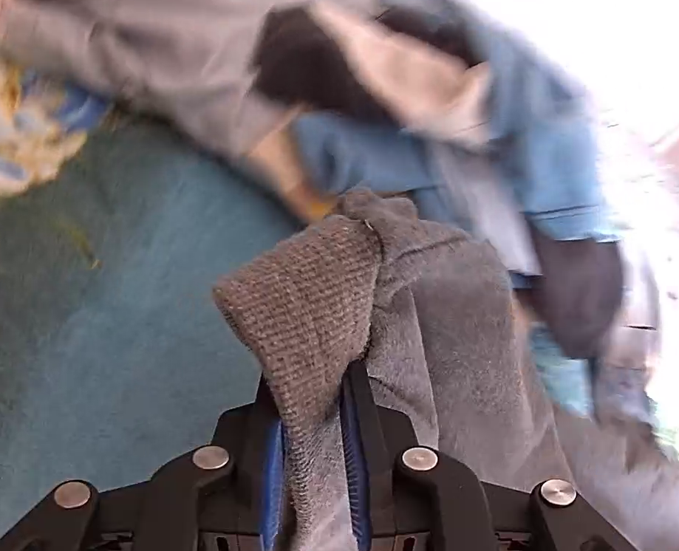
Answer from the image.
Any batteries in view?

No

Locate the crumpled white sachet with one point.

I don't see the crumpled white sachet anywhere in the frame.

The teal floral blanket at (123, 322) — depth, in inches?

Roughly 10.9 inches from the viewpoint.

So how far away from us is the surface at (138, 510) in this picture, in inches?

Close to 2.6 inches.

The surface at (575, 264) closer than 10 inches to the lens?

No

